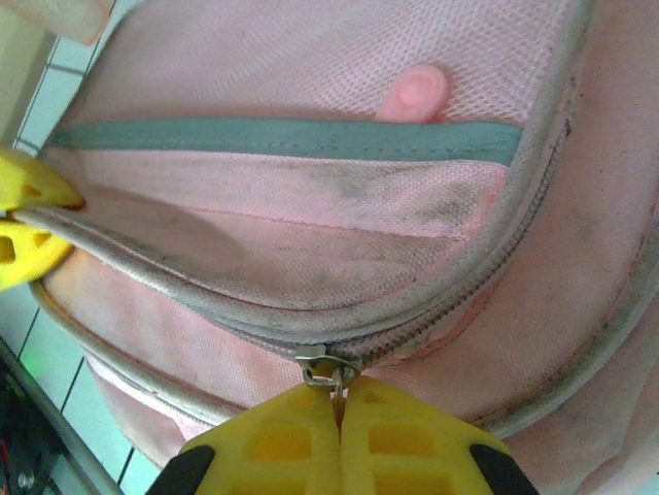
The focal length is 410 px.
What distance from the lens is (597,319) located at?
0.305ft

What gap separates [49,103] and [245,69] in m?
0.476

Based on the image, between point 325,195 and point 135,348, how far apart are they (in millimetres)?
86

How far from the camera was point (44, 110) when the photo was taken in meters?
0.487

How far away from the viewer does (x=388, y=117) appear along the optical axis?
0.102 metres

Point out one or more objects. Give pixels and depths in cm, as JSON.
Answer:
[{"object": "zipper", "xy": [443, 309], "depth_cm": 8.7}]

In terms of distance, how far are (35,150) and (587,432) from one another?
58.4cm

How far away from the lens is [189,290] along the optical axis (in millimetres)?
102

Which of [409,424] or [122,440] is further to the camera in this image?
[122,440]

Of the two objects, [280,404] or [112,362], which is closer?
[280,404]

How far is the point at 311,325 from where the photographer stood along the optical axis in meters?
0.086

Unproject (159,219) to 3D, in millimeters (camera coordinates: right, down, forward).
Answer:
(-54, -10, 129)

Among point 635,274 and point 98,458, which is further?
point 98,458

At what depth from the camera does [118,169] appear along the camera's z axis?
0.155 m

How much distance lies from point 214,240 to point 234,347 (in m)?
0.031

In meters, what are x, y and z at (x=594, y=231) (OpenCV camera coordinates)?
(0.062, -0.005, 0.095)

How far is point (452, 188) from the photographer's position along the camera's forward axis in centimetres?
8.8

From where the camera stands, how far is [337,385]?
83 mm
